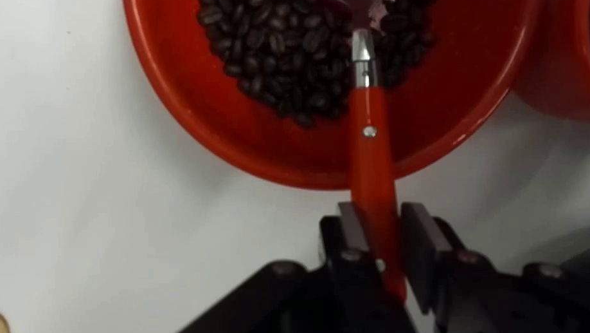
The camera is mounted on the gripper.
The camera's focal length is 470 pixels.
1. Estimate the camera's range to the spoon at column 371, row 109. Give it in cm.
approximately 18.0 cm
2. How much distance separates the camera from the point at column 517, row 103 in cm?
approximately 23.9 cm
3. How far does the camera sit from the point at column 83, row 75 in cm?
approximately 24.2 cm
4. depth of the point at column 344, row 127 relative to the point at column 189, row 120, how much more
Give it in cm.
approximately 3.6 cm
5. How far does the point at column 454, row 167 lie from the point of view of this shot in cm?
approximately 24.4 cm
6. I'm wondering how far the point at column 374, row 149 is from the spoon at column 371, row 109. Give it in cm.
approximately 1.7 cm
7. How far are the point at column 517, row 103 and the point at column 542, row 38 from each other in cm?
approximately 5.9 cm
